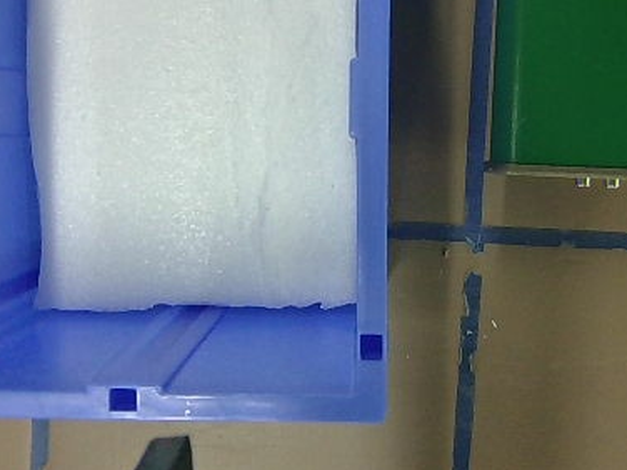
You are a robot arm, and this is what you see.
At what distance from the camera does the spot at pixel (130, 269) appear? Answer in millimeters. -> 403 mm
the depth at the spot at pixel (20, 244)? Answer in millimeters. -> 402 mm
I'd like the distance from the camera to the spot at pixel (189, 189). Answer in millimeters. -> 395 mm
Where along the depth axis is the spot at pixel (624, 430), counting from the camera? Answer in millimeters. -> 431 mm
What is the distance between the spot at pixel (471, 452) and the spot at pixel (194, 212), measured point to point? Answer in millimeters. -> 204 mm
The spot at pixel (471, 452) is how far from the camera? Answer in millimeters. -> 439 mm
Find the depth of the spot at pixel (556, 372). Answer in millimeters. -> 429 mm
